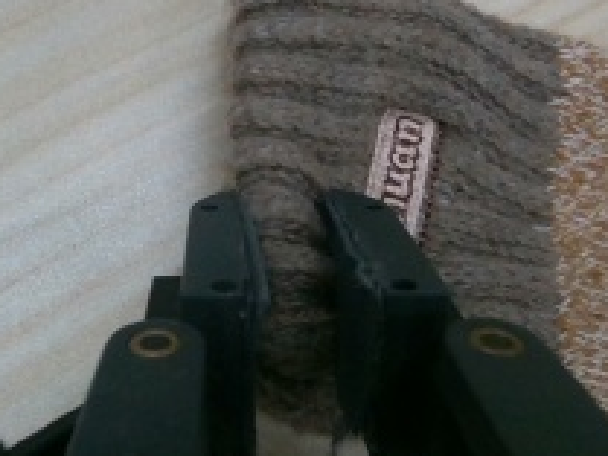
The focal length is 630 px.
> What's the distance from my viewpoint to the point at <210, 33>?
129 millimeters
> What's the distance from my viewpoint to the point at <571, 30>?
156 millimeters
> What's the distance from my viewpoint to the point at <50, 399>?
106 millimeters
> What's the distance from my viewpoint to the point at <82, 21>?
122 millimeters
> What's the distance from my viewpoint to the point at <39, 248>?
111 millimeters
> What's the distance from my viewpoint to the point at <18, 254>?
109 millimeters
